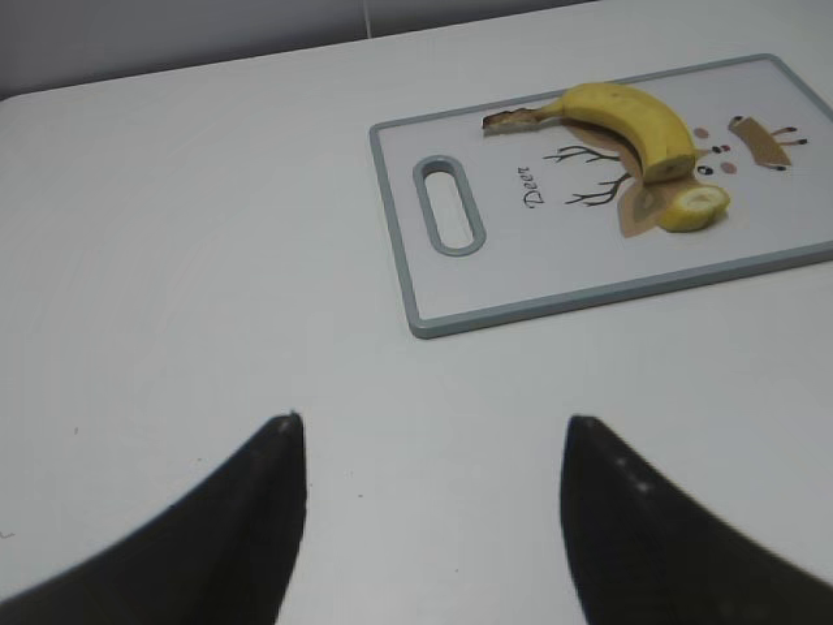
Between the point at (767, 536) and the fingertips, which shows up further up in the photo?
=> The fingertips.
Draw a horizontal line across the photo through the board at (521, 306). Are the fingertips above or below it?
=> Below.
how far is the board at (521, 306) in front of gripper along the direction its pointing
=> 28.2 centimetres.
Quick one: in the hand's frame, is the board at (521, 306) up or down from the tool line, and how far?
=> 8.1 centimetres down.
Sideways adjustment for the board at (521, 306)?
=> 6.1 centimetres to the right.
